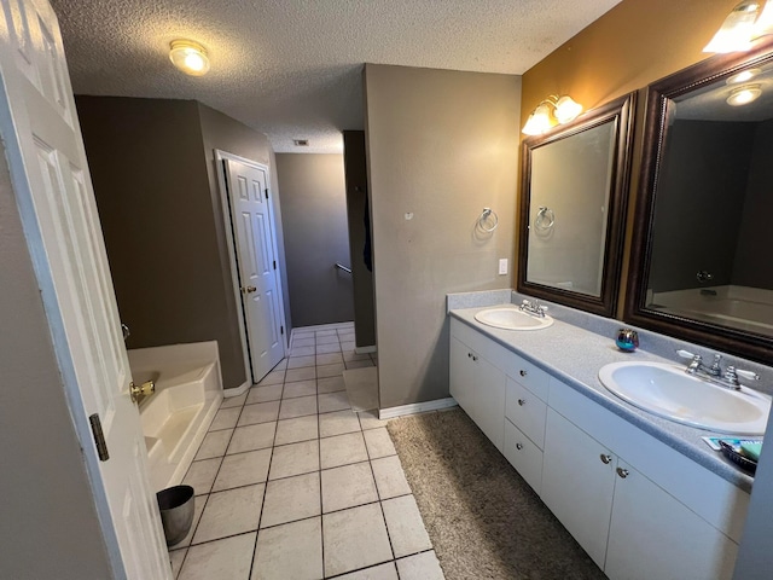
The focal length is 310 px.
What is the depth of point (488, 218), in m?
2.283
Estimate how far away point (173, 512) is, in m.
1.461
